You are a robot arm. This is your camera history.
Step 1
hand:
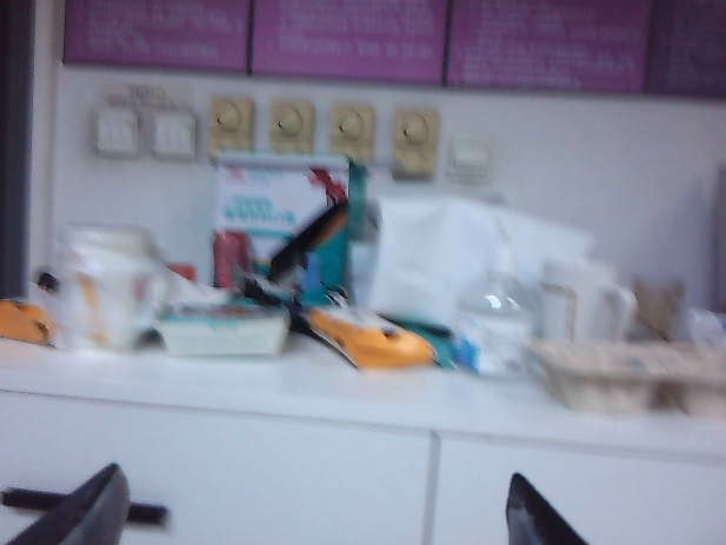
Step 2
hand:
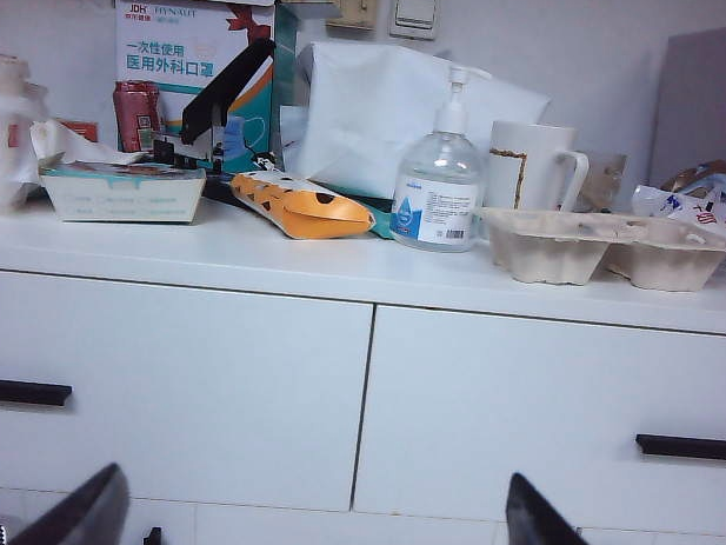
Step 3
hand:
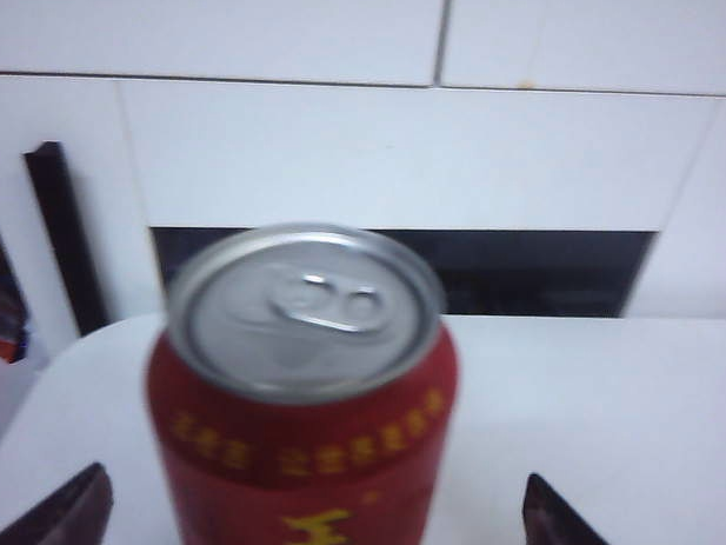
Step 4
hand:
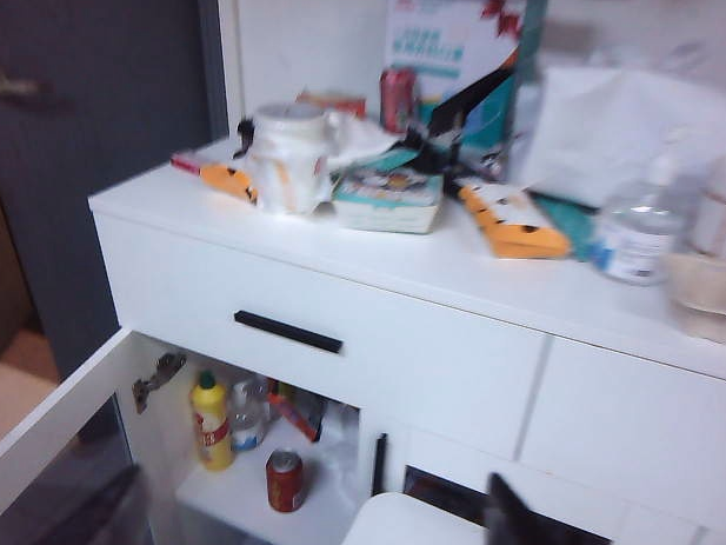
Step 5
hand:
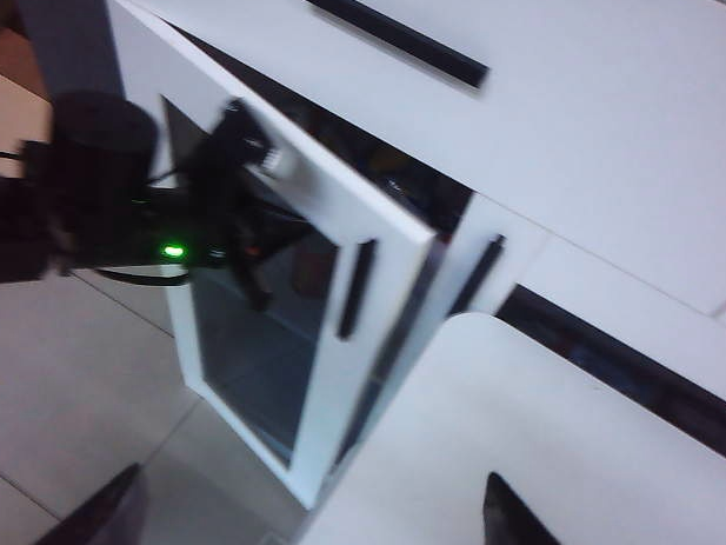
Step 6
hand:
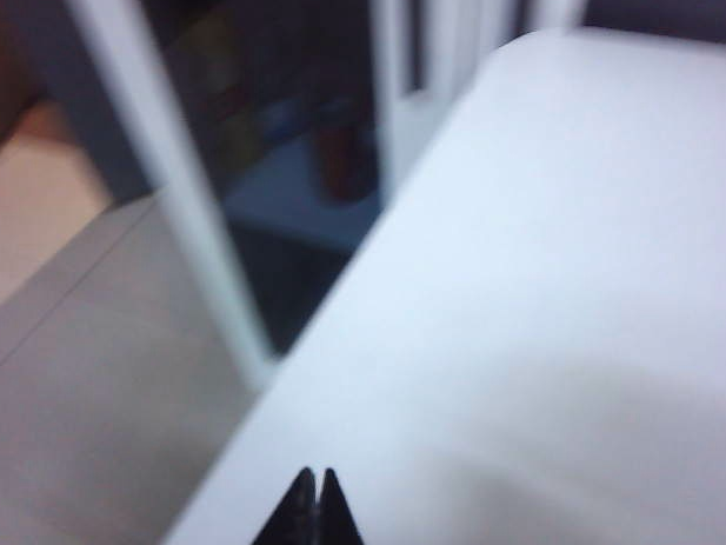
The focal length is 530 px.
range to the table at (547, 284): 0.216 metres
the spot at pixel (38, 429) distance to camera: 1.065 metres
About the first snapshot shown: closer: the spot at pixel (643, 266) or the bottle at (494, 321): the bottle at (494, 321)
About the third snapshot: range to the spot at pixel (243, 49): 0.213 metres
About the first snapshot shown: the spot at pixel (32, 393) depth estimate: 0.488 metres
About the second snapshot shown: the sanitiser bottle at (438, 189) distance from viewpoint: 0.482 metres
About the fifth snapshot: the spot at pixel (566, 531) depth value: 0.407 metres
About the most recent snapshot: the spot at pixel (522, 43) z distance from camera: 0.344 metres
